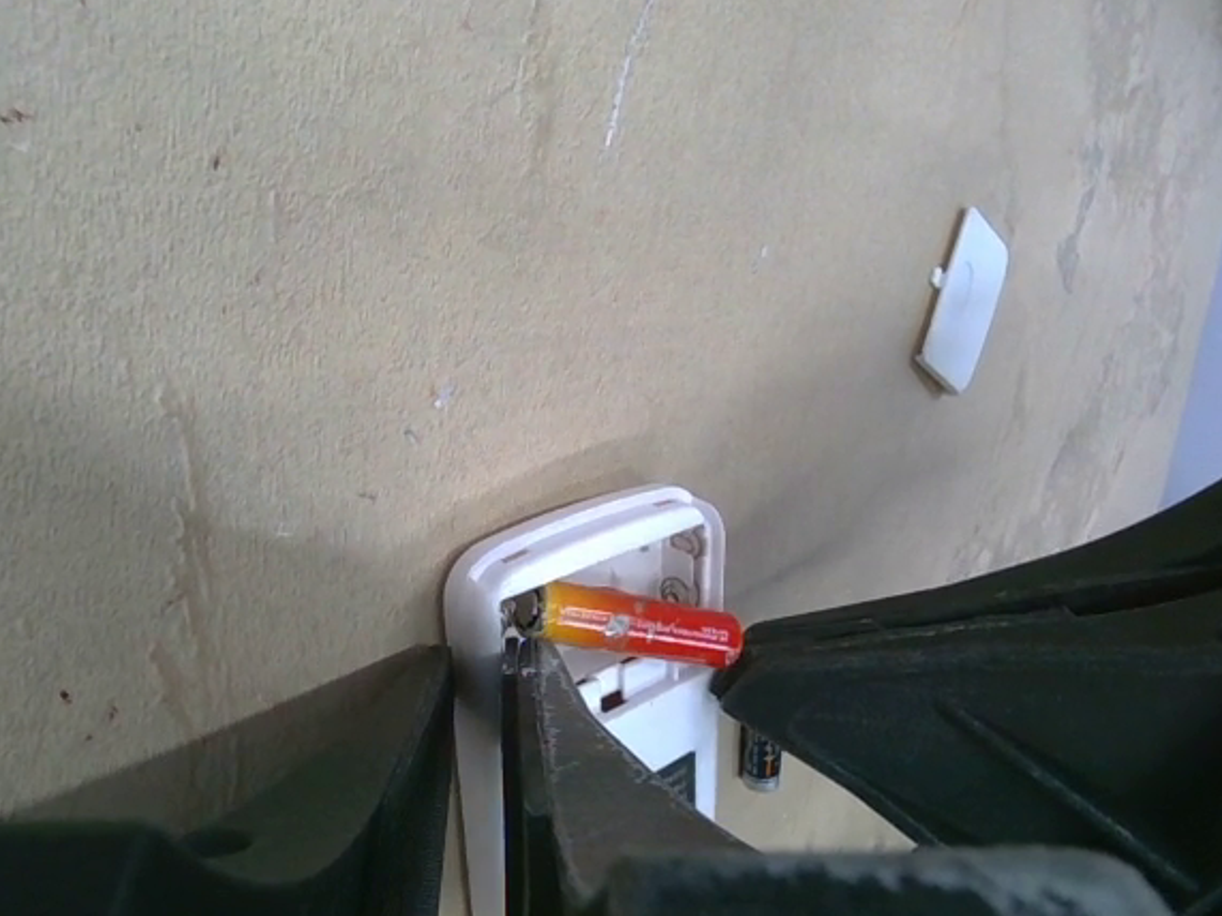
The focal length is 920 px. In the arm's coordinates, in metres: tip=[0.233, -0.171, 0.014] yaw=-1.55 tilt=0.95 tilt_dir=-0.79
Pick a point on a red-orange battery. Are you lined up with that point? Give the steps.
Red-orange battery: at (581, 615)
Going straight down, the gripper lands at: (491, 655)
Offset right in the picture ≈ 0.012 m
Offset up in the picture ≈ 0.006 m
Picture right, in the arm's axes = (cos(yaw), sin(yaw)) = (cos(-1.55), sin(-1.55)) = (0.021, -1.000)
Picture up, in the arm's axes = (-sin(yaw), cos(yaw)) = (1.000, 0.021)
Move = offset right × picture right + offset up × picture up = 0.012 × (0.021, -1.000) + 0.006 × (1.000, 0.021) = (0.006, -0.012) m
Target = tip + move = (0.233, -0.171) + (0.006, -0.012) = (0.239, -0.183) m
Distance to move = √(0.006² + (-0.012)²) = 0.013 m
Lined up (within 0.02 m)? 0.013 < 0.02, so yes
